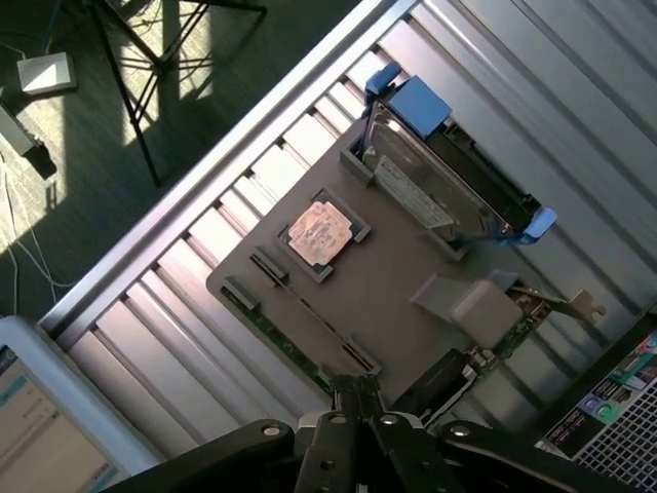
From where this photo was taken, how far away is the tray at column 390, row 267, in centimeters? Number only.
35.0
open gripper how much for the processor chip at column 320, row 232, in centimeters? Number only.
5.0
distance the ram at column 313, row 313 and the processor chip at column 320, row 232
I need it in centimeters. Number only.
6.7
